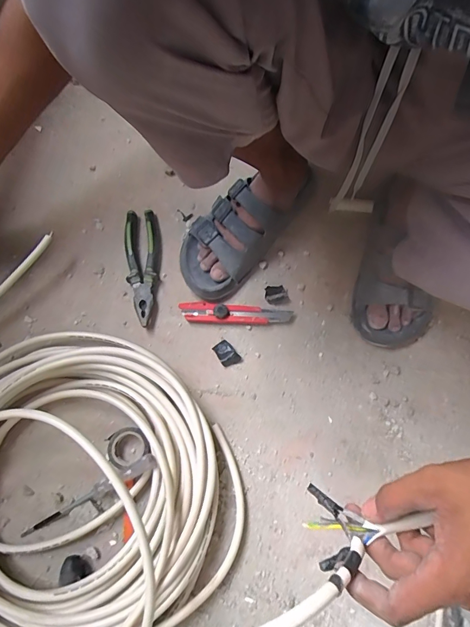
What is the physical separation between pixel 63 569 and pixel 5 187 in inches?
22.88

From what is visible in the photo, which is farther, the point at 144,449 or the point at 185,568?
the point at 144,449

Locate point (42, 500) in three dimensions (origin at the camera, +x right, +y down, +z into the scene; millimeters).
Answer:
(-258, 250, 519)

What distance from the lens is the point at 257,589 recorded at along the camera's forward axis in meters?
0.483

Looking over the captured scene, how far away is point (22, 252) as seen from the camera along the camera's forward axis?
62.7 centimetres

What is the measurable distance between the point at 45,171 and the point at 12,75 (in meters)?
0.225

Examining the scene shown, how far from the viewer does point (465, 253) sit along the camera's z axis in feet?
1.304

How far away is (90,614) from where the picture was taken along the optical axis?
0.433 metres

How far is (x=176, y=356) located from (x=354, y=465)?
29.0 centimetres

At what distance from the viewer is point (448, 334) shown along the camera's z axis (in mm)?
572

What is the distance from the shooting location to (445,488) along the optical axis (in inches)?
9.62

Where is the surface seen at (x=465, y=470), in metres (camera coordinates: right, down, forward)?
(0.147, 0.100, 0.247)

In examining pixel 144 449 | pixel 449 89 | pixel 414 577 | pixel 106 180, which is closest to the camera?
pixel 414 577

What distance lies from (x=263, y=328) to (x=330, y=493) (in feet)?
0.791

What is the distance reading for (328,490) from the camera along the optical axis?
1.684 feet

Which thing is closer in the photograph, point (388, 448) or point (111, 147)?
point (388, 448)

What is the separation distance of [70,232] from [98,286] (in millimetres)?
107

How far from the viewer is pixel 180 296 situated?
0.599 metres

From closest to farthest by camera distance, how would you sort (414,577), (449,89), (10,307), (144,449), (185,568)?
(414,577) → (449,89) → (185,568) → (144,449) → (10,307)

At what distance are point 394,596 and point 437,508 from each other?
0.190ft

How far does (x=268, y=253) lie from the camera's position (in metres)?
0.595

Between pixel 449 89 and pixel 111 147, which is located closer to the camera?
pixel 449 89

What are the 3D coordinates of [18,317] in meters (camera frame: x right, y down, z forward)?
(-0.330, 0.005, 0.591)
